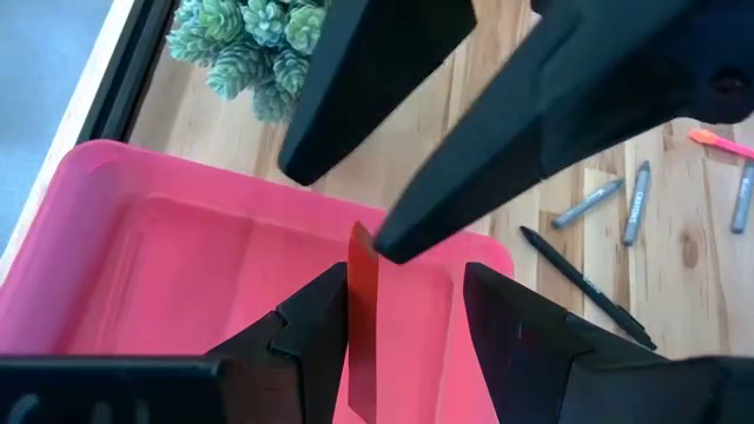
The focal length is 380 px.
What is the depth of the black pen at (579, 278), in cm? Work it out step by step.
Real size ≈ 14.4 cm
Edge pixels: (522, 226), (655, 348)
Size in pixels = √((655 − 522)² + (348 − 226)²) = 180 px
Distance from the camera = focal length × real size / size in pixels = 380 × 14.4 / 180 = 30.4 cm
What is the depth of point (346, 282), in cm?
9.3
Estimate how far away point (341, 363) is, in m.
0.088
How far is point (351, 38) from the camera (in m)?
0.083
